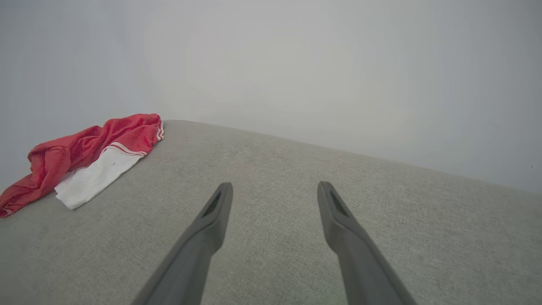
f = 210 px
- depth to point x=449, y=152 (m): 0.384
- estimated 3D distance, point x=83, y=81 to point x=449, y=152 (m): 1.082
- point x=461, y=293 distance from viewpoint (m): 0.151
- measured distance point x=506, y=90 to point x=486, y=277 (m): 0.307
